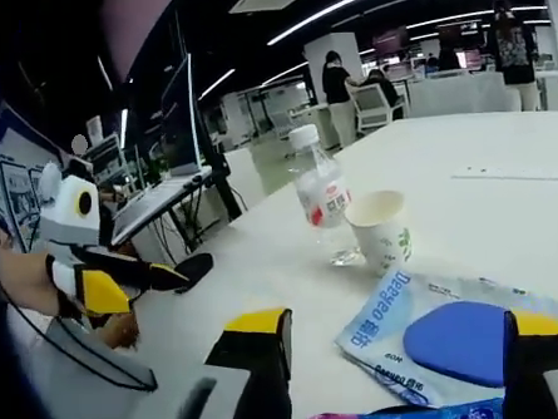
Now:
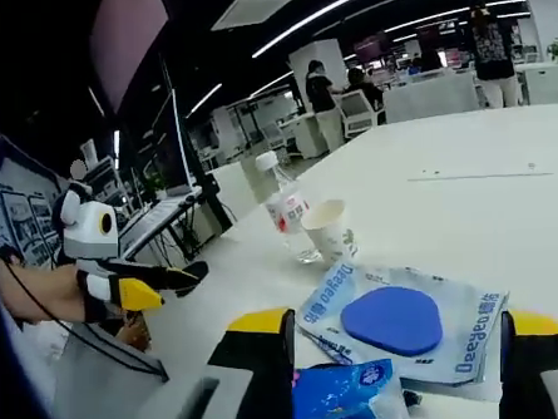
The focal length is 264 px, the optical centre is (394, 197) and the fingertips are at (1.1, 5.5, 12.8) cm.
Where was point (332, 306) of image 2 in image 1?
[387, 325]
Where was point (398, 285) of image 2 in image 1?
[471, 299]
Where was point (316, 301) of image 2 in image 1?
[367, 318]
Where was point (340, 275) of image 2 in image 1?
[395, 285]
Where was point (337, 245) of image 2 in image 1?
[392, 247]
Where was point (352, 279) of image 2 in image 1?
[410, 290]
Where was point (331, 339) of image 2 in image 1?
[394, 370]
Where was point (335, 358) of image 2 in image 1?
[403, 395]
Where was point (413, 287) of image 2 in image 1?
[490, 302]
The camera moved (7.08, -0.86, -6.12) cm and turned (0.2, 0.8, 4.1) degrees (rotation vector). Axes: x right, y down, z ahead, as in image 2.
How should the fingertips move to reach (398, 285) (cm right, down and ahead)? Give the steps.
Same point in image 1: (471, 299)
Lens distortion: too large to triangulate
Depth: about 28.7 cm
Right of the camera: about 0.4 cm
Down from the camera: about 9.9 cm
Offset = (right, down, depth) - fingertips = (0.4, 9.9, 28.7) - (1.1, 5.5, 12.8) = (-0.7, 4.4, 15.9) cm
Between the fingers? no
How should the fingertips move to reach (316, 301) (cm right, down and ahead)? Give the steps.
Same point in image 1: (367, 318)
Lens distortion: too large to triangulate
Depth: about 28.3 cm
Right of the camera: about -9.1 cm
Down from the camera: about 12.2 cm
Offset = (right, down, depth) - fingertips = (-9.1, 12.2, 28.3) - (1.1, 5.5, 12.8) = (-10.2, 6.7, 15.5) cm
Between the fingers? no
